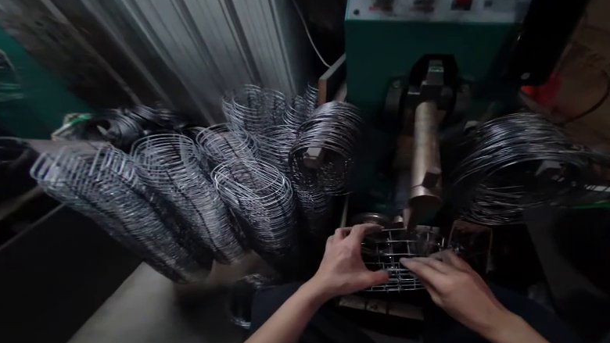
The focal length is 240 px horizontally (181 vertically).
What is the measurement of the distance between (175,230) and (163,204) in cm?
15.1

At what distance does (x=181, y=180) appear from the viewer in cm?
71.7

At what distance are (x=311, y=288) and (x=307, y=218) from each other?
539 millimetres

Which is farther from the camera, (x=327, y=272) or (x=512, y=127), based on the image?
(x=512, y=127)

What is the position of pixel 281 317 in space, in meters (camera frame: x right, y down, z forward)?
(-0.031, 0.239, 0.281)

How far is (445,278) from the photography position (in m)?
0.249

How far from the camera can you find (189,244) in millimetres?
960

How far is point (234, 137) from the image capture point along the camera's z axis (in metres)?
0.816

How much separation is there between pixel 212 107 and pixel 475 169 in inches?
58.52

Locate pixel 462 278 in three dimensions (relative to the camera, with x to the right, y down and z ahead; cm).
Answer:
(18.5, 16.7, 24.1)

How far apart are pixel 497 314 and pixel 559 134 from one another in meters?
0.412

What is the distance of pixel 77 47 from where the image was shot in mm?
1461

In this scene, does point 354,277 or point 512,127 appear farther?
point 512,127

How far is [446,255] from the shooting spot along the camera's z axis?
0.284 metres

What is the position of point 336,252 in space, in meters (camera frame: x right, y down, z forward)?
(0.044, 0.150, 0.324)

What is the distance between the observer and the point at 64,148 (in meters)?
0.700

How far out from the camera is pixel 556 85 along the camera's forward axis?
25.43 inches

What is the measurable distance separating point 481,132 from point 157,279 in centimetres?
130.7

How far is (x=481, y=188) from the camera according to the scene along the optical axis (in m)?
0.453

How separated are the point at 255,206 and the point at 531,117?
645 millimetres
